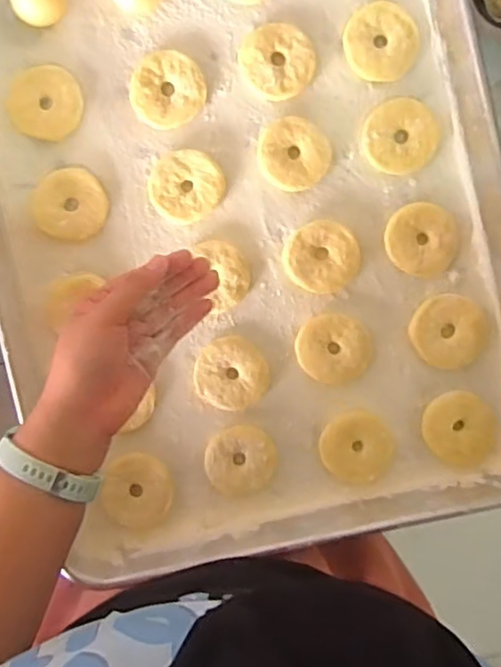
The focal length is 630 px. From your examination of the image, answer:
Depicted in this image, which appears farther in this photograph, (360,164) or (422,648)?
(360,164)

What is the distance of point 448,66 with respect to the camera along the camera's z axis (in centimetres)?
50.2

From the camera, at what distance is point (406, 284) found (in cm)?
53.2

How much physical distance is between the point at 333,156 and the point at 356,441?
236 millimetres

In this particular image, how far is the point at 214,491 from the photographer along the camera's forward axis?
1.768ft

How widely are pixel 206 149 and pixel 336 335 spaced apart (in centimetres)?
18.6

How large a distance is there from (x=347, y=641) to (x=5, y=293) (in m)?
0.367

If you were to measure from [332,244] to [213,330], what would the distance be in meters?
0.121

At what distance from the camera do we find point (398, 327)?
1.762 ft

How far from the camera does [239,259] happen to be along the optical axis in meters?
0.510

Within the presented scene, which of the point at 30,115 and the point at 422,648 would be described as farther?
the point at 30,115

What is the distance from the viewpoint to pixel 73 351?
373mm

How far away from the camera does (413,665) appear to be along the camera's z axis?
22.7 centimetres

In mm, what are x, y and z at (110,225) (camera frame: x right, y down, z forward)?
(-118, -92, 513)

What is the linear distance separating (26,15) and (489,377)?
476mm

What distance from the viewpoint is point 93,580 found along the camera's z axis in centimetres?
50.3

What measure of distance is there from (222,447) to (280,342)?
0.324ft

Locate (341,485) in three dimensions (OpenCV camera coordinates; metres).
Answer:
(0.073, 0.122, 0.536)

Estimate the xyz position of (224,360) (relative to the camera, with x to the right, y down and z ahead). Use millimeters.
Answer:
(-23, 20, 520)

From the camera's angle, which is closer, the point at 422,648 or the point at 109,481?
the point at 422,648

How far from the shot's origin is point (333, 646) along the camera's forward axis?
0.234 m
